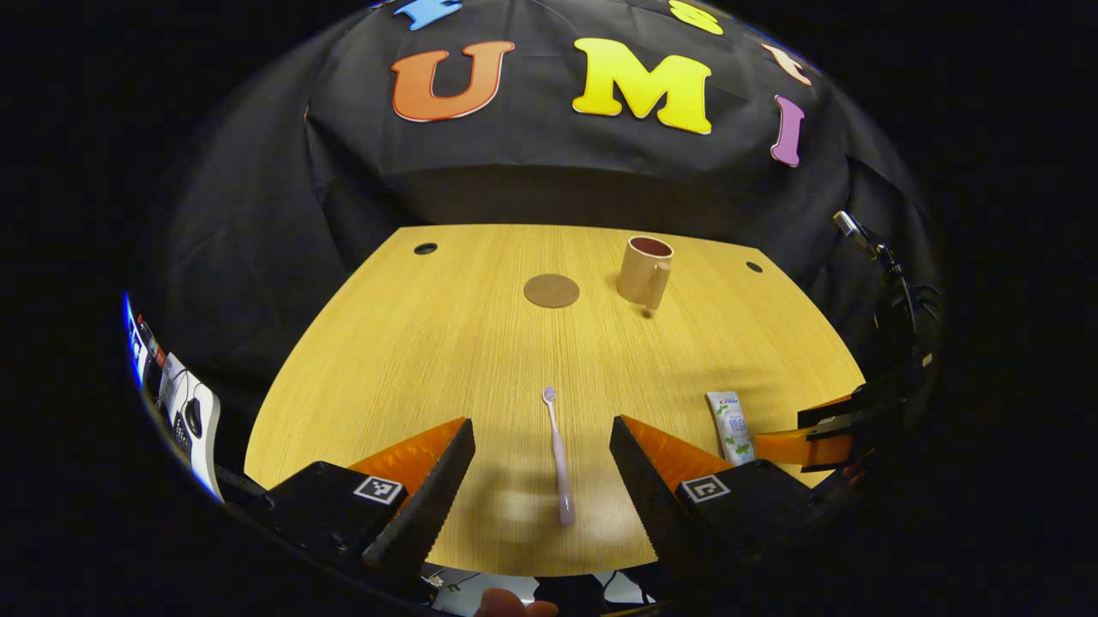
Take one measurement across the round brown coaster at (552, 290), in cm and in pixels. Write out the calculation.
Real size ≈ 8.1 cm
Edges: (523, 290), (579, 290)
Size in pixels = 579 − 523 = 56 px
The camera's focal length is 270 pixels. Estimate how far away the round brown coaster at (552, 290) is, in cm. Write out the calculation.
Distance from the camera = focal length × real size / size in pixels = 270 × 8.1 / 56 = 39.1 cm
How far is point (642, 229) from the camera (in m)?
0.589
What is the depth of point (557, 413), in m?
0.244
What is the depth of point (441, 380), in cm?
26.9
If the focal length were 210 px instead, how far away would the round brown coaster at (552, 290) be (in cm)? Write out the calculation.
Distance from the camera = focal length × real size / size in pixels = 210 × 8.1 / 56 = 30.4 cm
